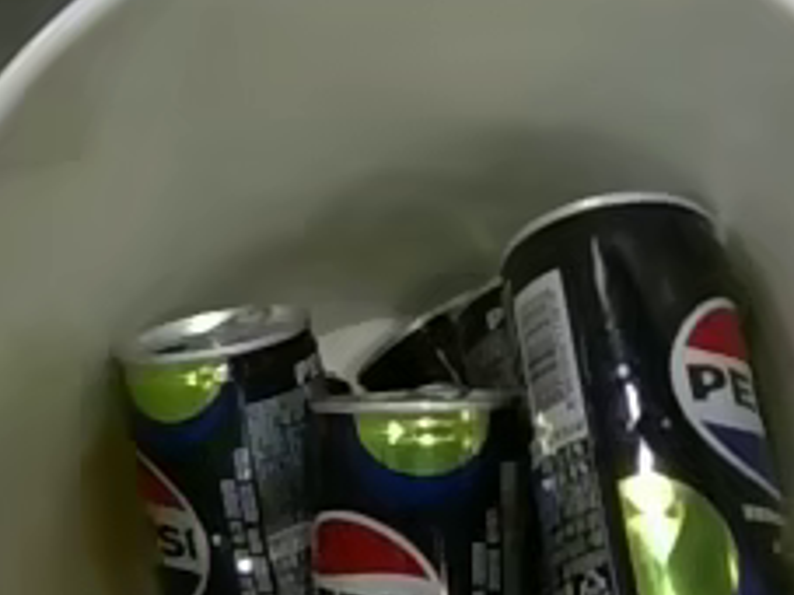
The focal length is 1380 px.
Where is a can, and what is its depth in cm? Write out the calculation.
Position in the image: (655, 446)
Edges: (533, 468), (764, 426)
Span in pixels = √((764 - 533)² + (468 - 426)²) = 235 px
True span ≈ 5.0 cm
Distance = focal length × true span / span in pixels = 1380 × 5.0 / 235 = 29.4 cm
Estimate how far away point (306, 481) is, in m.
0.35
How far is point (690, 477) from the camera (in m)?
0.29
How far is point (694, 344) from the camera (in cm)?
29.9
